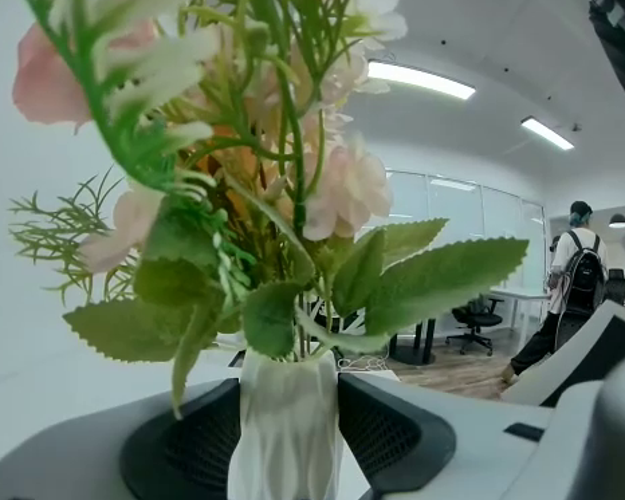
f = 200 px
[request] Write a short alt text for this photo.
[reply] Gripper at a white vase of pink flowers in an office
[request] depth of the vase at pixel (282, 400)
A rough figure will do.
[reply] I'd say 77 mm.
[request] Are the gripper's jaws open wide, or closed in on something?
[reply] Closed in on something
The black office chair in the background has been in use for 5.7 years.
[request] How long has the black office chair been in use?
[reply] The black office chair has been in use for 5.7 years.
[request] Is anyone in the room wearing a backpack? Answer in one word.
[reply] Yes
